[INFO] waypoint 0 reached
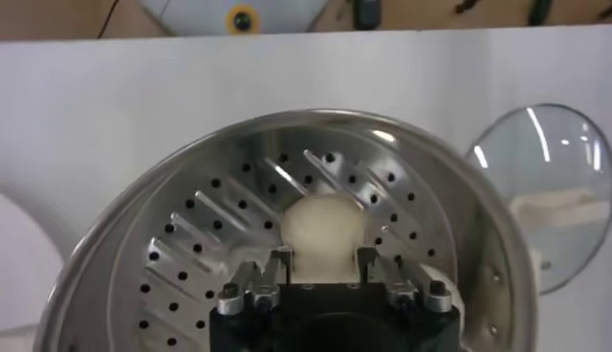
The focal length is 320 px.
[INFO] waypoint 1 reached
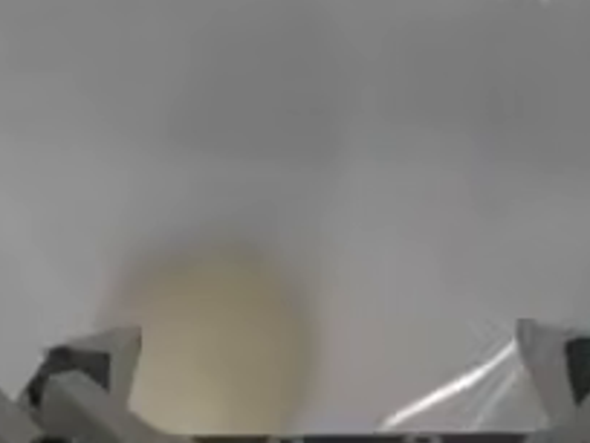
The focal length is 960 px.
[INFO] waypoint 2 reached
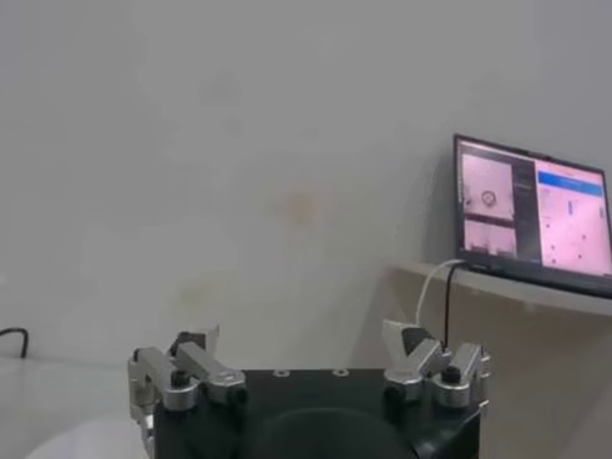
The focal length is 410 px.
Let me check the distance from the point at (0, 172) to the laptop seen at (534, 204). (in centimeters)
It comes to 99.1 centimetres.
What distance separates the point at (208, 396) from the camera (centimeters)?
I'd say 15.1 centimetres.
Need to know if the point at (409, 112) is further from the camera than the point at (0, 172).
yes
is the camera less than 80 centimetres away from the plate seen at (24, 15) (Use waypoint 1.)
yes
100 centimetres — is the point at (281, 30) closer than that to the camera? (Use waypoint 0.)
yes
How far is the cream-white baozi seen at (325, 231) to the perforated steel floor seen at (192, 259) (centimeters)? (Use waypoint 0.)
About 10.0 centimetres, straight-line.
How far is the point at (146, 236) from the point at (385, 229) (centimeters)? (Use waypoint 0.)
Around 18.2 centimetres, point to point.
